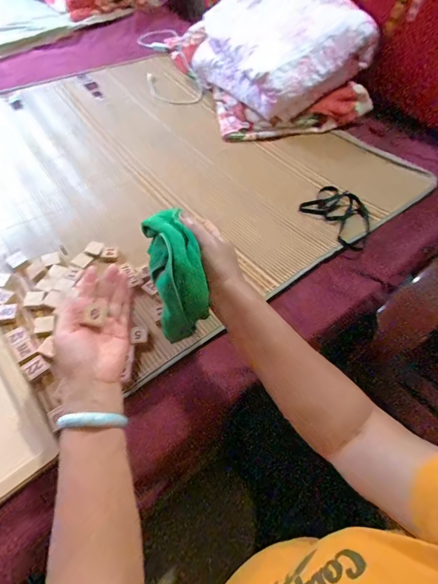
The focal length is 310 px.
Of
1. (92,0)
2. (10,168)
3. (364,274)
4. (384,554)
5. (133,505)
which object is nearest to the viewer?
(384,554)

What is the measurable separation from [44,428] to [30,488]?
72 mm

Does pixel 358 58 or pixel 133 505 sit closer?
pixel 133 505

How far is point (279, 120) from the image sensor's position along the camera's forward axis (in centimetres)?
85.7

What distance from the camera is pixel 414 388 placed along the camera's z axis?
2.210 ft

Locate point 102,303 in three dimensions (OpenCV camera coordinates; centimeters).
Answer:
(-15.8, 1.6, 41.9)

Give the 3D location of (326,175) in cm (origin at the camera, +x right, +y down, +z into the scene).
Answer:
(36.5, -39.4, 104.8)

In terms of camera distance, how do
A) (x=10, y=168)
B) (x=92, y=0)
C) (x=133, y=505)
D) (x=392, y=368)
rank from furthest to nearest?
(x=92, y=0) → (x=10, y=168) → (x=392, y=368) → (x=133, y=505)

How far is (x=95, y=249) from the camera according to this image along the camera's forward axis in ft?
1.898

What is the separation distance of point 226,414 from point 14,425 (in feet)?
0.914

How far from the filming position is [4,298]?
50.7 centimetres

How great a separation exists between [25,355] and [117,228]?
306mm

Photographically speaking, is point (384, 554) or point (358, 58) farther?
point (358, 58)

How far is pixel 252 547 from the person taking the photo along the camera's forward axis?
37.8 cm

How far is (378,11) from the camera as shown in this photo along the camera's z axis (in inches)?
33.35

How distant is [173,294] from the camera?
366 mm

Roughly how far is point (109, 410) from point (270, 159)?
0.703 meters

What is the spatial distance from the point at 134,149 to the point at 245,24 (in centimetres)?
53.5

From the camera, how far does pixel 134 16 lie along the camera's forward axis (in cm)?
129.7

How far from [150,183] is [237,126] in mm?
325

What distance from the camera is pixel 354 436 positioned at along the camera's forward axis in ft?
1.093

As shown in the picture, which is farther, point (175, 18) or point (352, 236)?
point (175, 18)

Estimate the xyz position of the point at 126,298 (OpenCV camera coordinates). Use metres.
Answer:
(-0.130, 0.009, 0.433)
